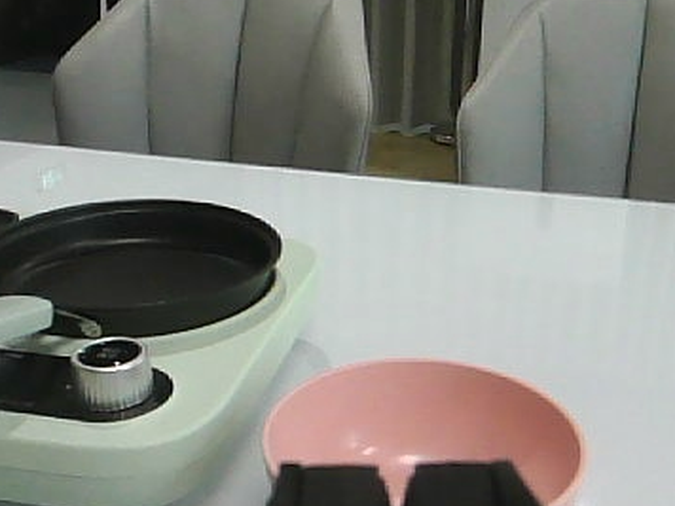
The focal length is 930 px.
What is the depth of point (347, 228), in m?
0.783
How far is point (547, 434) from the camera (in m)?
0.405
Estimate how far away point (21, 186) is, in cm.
86.4
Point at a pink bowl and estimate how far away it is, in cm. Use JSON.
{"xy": [395, 415], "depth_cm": 43.7}
